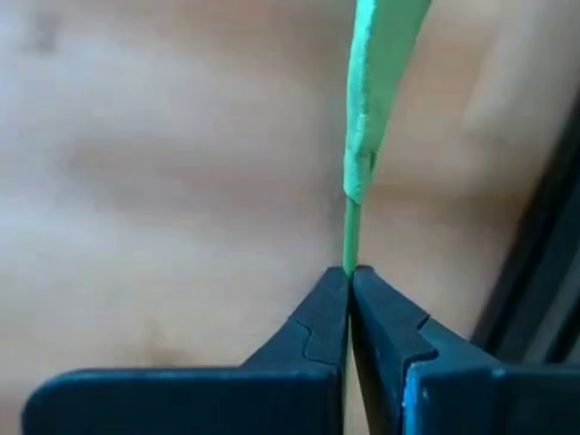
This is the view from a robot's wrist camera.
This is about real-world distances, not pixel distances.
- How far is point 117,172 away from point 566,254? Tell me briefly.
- Roughly 10.8 cm.
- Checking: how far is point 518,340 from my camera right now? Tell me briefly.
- Somewhere near 10.4 cm.
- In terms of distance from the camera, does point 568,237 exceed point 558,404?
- yes
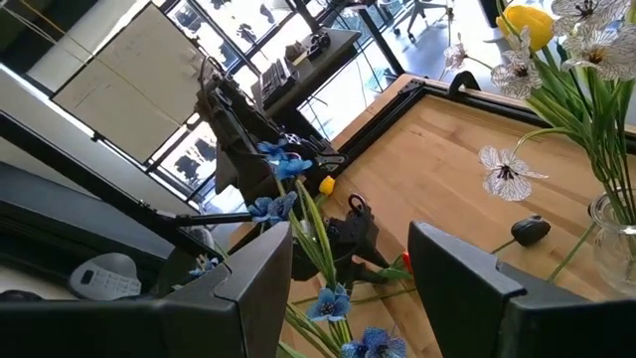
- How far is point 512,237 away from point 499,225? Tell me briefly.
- Roughly 2.8 cm.
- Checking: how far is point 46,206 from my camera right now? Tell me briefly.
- Somewhere near 262.5 cm.
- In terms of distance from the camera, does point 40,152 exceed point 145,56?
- no
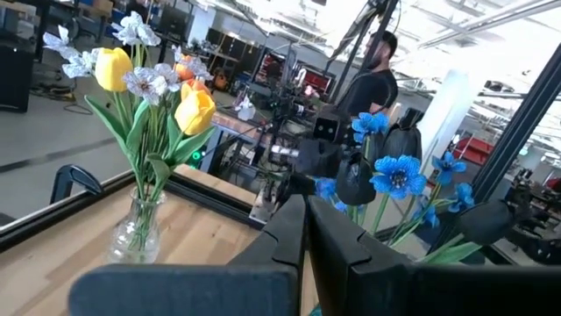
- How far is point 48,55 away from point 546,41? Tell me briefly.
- Roughly 626.4 cm.
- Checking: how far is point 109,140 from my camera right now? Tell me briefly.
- Somewhere near 286.8 cm.
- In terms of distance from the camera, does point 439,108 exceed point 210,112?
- yes
